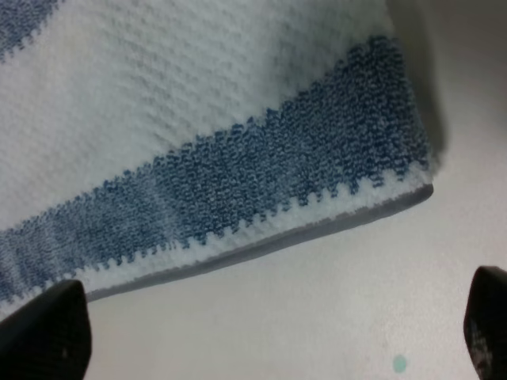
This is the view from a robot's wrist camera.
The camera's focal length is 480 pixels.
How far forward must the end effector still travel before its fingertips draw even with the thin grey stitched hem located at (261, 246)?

For the fingertips to be even with the thin grey stitched hem located at (261, 246), the arm must advance 8.8 centimeters.

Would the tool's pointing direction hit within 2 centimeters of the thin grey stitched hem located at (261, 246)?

no

